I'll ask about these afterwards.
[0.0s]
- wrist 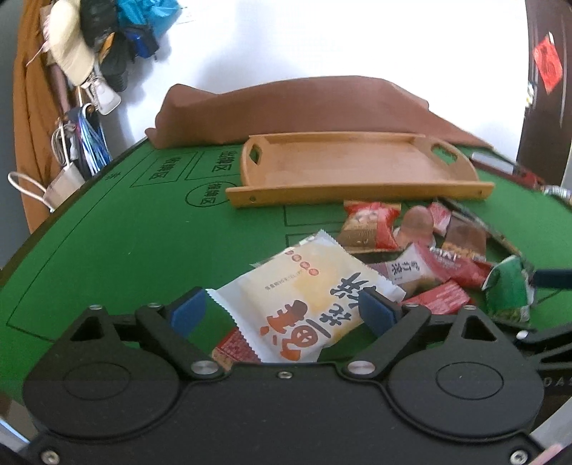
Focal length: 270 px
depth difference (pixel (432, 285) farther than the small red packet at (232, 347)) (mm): 25
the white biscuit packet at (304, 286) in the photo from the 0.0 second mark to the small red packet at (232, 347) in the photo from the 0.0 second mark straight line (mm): 62
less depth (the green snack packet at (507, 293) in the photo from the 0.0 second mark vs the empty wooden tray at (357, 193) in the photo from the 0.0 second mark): green snack packet
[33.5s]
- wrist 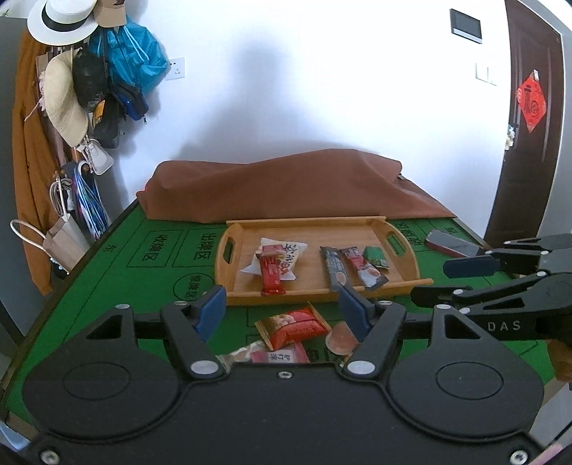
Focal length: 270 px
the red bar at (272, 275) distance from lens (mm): 413
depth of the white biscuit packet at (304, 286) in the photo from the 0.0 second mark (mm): 172
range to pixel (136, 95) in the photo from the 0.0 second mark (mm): 927
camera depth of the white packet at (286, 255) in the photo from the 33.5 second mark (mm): 469
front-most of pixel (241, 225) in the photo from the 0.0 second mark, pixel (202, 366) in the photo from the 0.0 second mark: pixel (202, 366) in the photo from the 0.0 second mark
